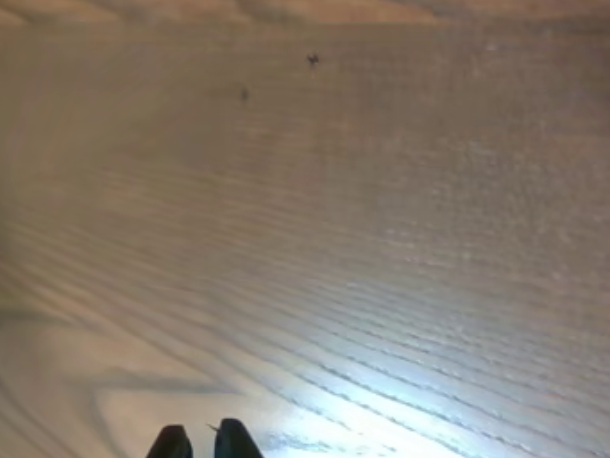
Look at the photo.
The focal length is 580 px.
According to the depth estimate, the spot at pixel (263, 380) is twenty-eight centimetres from the camera.
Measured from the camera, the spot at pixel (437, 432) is twenty-four centimetres away.
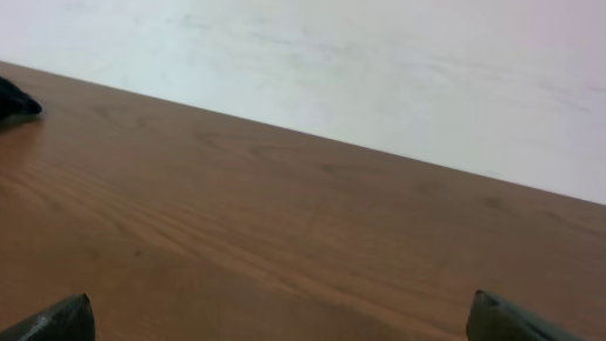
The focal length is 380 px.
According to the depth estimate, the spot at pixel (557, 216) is fifty-one centimetres from the camera.
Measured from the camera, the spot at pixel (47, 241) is thirty-three centimetres away.
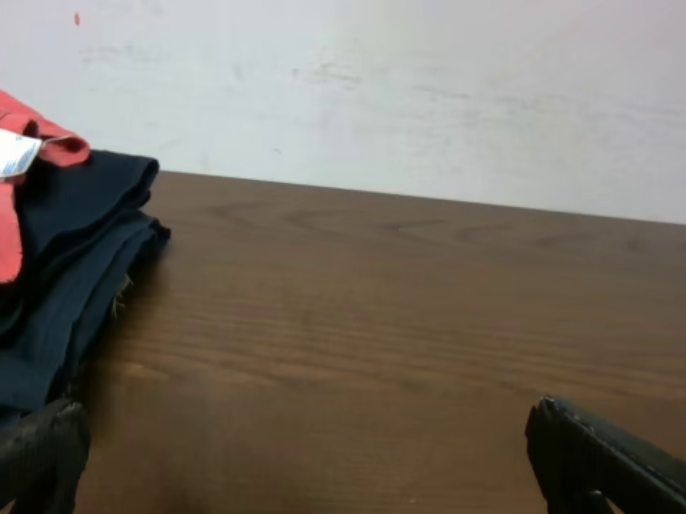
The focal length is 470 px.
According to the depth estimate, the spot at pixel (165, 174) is fifty-six centimetres from the camera.
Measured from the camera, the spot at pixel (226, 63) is fifty-one centimetres away.
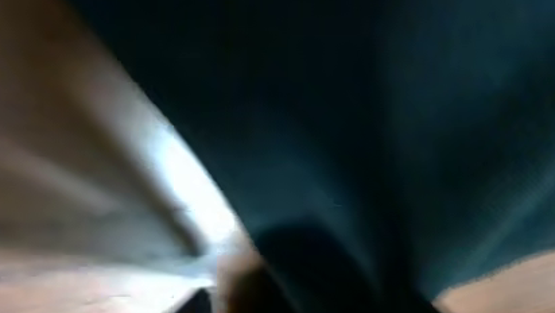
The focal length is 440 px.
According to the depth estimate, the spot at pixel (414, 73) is eight centimetres from the camera.
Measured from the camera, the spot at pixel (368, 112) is eight centimetres away.
